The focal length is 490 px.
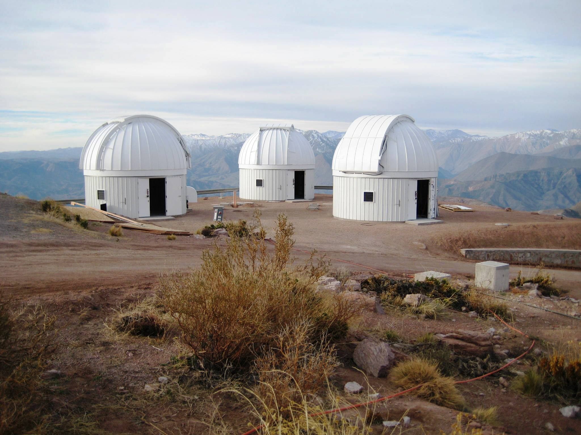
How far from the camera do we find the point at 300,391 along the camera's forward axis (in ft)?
11.6

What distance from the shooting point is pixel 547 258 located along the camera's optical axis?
1561cm

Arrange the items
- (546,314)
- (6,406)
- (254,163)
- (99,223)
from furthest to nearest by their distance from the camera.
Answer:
1. (254,163)
2. (99,223)
3. (546,314)
4. (6,406)

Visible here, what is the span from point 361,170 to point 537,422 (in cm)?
1620

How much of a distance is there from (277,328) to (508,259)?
12.8 metres

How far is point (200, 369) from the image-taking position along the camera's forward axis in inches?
178

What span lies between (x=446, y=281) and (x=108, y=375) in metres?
6.55

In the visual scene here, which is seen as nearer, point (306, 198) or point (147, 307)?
point (147, 307)

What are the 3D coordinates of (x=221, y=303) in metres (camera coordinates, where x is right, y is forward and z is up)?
(-0.62, 4.37, -0.77)

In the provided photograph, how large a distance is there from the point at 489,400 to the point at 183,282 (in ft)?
10.6

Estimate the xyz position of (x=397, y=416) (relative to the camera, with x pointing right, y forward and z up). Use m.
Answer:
(0.89, 4.04, -1.65)

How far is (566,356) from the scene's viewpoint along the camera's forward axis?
5.76m

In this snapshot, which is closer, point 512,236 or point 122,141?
point 512,236

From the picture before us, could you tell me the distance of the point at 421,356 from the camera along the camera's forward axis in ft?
17.1

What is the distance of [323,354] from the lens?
3.97m

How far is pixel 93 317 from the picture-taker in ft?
19.5

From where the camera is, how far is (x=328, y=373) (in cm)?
394

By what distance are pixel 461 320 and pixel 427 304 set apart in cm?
57

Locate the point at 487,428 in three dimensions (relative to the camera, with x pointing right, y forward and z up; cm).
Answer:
(159, 391, -170)

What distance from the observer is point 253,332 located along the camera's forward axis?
4559mm

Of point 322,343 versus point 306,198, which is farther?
point 306,198

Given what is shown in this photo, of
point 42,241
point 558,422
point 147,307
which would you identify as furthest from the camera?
point 42,241

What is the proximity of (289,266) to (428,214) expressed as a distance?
12909mm
